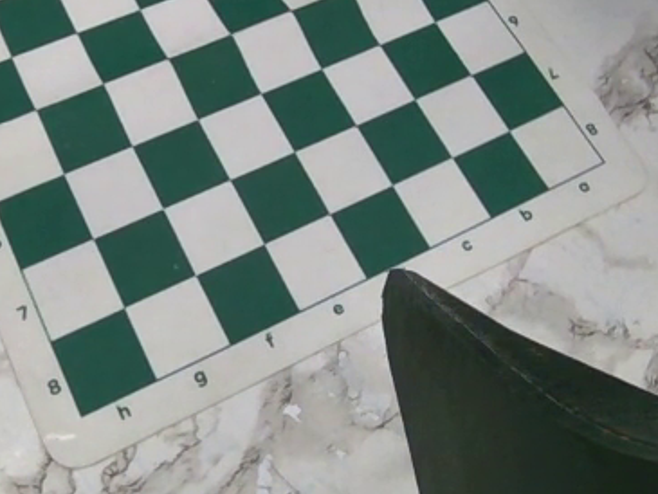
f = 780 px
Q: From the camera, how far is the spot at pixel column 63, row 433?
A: Around 334mm.
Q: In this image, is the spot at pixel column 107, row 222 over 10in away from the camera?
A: yes
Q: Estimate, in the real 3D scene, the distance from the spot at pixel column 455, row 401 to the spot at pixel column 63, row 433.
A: approx 263mm
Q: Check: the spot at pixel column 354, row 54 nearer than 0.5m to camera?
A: yes
